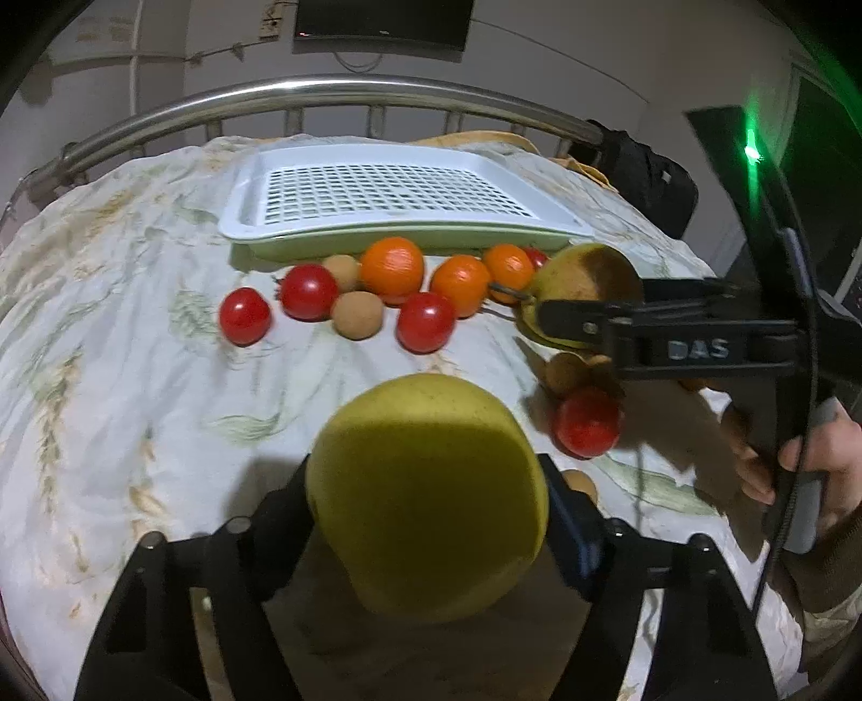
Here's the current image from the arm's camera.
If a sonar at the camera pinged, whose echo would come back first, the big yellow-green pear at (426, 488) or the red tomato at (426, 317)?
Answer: the big yellow-green pear
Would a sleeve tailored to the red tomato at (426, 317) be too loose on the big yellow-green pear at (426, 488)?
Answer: no
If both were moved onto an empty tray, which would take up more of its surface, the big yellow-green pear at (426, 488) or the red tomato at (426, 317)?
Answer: the big yellow-green pear
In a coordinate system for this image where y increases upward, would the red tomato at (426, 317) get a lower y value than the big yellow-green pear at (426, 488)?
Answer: no
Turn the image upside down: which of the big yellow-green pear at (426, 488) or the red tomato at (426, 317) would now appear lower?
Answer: the red tomato
